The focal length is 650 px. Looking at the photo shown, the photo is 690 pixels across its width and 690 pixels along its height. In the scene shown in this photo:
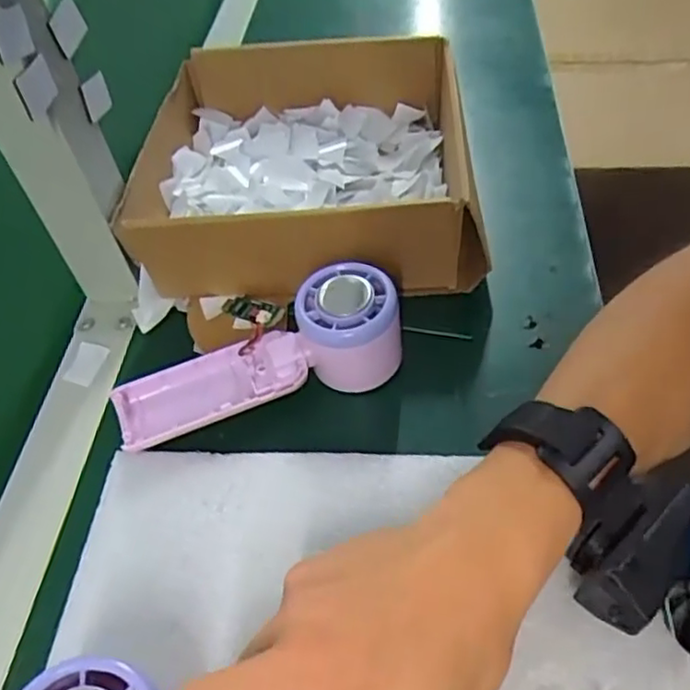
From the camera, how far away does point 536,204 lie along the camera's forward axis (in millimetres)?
472

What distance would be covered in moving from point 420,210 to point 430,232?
16 millimetres

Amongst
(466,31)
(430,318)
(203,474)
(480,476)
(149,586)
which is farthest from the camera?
(466,31)

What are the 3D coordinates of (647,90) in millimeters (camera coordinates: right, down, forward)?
(338, -284, 731)

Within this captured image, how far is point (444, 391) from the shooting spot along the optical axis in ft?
1.259

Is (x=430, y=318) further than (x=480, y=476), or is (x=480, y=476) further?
(x=430, y=318)

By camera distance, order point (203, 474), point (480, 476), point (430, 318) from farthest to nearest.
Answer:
point (430, 318) > point (203, 474) > point (480, 476)

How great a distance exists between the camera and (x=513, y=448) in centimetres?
27.8

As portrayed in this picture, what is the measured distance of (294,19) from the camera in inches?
31.38

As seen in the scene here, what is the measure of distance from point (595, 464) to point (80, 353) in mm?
315

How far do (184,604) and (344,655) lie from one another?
4.38 inches

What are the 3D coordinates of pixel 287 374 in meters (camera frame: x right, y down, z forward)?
(-0.031, 0.016, 0.361)

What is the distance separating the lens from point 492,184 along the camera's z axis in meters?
0.474

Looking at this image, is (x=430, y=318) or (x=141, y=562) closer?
(x=141, y=562)

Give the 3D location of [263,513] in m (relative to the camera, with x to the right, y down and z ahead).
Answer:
(-0.041, 0.086, 0.330)

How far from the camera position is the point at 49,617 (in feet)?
1.001

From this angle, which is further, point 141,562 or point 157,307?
point 157,307

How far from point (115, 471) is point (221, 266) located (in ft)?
0.463

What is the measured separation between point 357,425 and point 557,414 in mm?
134

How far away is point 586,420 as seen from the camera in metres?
0.276

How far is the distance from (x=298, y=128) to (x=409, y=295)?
0.181m

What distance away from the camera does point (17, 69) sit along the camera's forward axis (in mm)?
323

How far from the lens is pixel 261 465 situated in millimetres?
344
